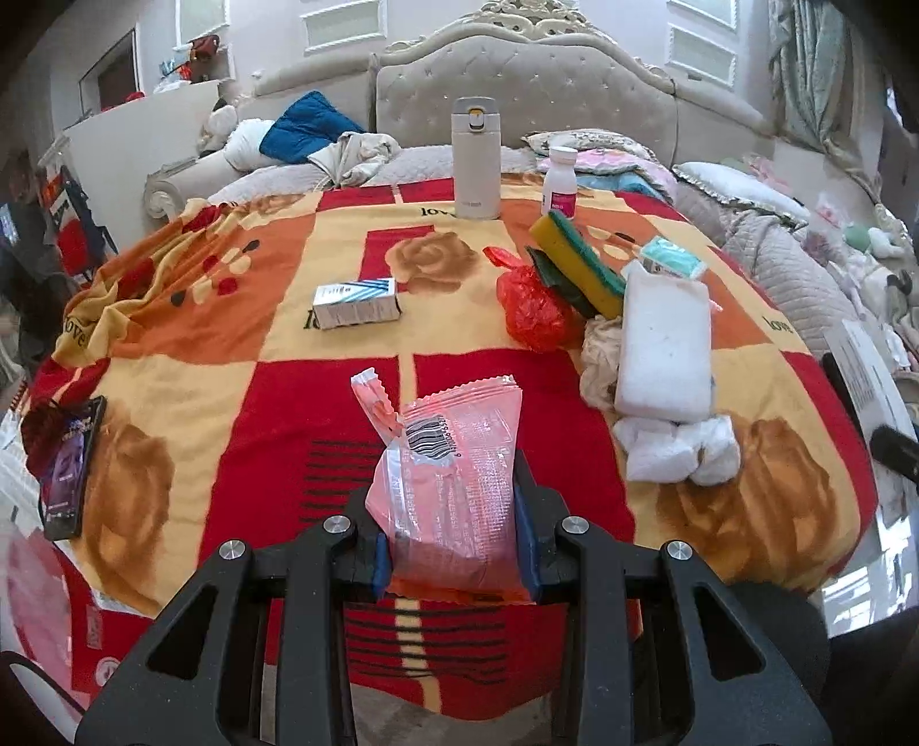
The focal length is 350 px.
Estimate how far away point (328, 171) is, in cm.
116.6
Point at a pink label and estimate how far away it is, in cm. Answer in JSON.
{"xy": [566, 200], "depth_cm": 43.1}
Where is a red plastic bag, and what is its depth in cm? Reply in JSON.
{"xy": [540, 319], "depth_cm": 23.6}
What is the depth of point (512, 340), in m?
0.276
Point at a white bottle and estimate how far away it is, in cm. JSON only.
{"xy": [477, 120], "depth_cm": 34.0}
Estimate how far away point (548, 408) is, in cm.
22.7
